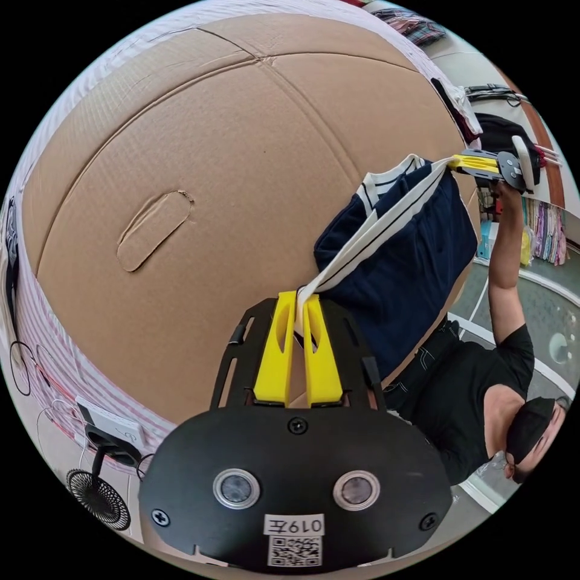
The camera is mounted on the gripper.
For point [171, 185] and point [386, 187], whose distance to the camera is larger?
point [386, 187]
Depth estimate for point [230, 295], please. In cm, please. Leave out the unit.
30.5
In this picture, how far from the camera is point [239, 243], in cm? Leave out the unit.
28.4
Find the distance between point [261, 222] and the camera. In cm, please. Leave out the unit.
28.6
